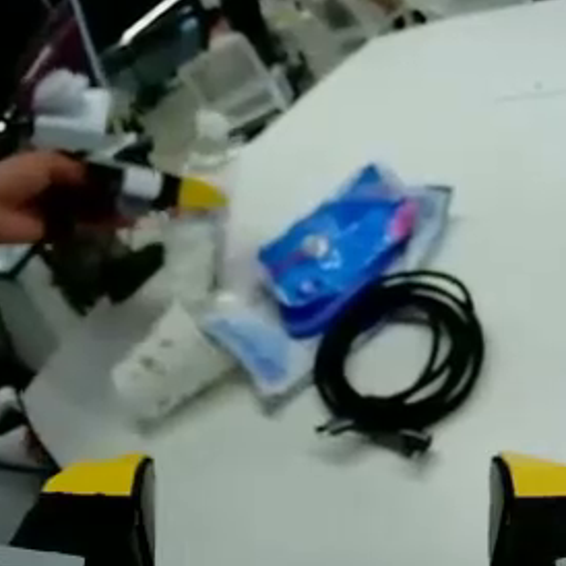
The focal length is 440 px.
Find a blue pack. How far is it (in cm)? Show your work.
Pixel: (343, 244)
Edges: (277, 303), (401, 184)
Apparent size = √((401 − 277)² + (303 − 184)²) = 172 px
Real size ≈ 13.6 cm
Distance = focal length × real size / apparent size = 440 × 13.6 / 172 = 34.8 cm
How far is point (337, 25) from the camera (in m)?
2.690
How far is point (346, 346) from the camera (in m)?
0.273
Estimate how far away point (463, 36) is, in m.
0.769
